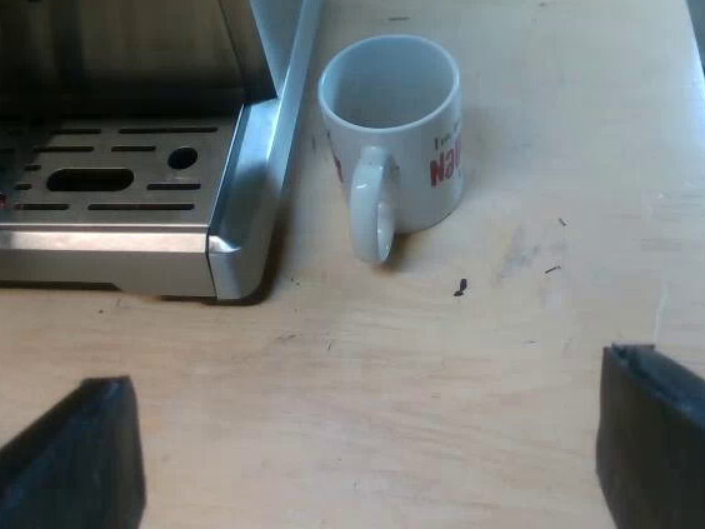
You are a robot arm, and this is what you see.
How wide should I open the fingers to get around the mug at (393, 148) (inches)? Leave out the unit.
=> 3
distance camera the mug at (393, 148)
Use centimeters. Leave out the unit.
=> 42
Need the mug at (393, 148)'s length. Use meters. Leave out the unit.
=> 0.12
